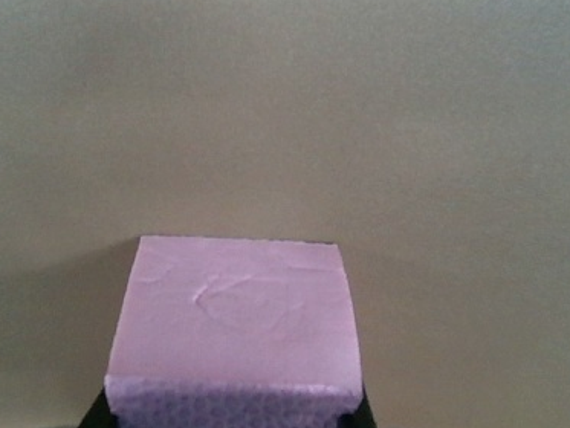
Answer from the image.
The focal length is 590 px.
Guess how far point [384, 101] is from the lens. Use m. 0.164 m
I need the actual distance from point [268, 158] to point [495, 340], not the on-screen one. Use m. 0.101 m
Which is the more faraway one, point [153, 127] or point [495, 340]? Point [495, 340]
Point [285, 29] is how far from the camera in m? 0.154 m
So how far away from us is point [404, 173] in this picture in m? 0.174 m
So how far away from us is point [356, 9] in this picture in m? 0.153 m
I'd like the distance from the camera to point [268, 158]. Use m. 0.170 m
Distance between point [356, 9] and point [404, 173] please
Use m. 0.049 m
